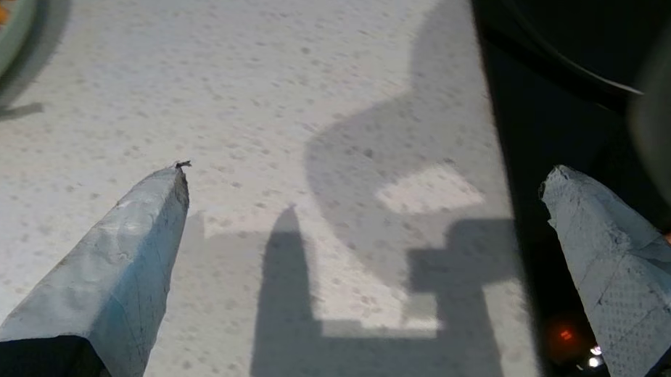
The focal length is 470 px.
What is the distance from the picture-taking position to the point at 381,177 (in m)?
0.208

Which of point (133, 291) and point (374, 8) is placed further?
point (374, 8)

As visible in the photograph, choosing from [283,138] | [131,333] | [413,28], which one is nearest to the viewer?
[131,333]

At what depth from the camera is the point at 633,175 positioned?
7.54 inches

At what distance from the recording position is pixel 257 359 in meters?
0.175

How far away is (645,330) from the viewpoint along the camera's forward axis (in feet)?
0.265

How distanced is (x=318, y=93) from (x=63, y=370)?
18.6 cm

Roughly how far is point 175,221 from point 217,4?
0.202 meters

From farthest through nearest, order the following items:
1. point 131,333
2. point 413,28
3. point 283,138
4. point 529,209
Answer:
1. point 413,28
2. point 283,138
3. point 529,209
4. point 131,333

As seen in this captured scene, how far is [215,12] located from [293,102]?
85mm

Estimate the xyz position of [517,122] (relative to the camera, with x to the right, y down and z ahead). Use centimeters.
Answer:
(8.0, -2.9, 21.1)

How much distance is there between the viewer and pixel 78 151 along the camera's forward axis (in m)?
0.232

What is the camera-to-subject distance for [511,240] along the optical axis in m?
0.188

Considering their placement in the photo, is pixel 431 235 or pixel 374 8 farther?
pixel 374 8

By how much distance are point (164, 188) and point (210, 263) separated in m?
0.092

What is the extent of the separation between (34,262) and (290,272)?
0.381 ft

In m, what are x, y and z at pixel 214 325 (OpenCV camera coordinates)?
(-0.048, 0.054, 0.182)

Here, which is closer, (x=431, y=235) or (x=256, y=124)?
(x=431, y=235)

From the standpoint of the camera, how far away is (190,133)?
230mm

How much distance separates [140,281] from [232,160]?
0.134 m

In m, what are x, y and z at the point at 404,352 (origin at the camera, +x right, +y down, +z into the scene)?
(0.025, 0.060, 0.171)

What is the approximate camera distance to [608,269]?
93 mm

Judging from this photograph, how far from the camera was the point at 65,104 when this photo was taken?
9.77 inches
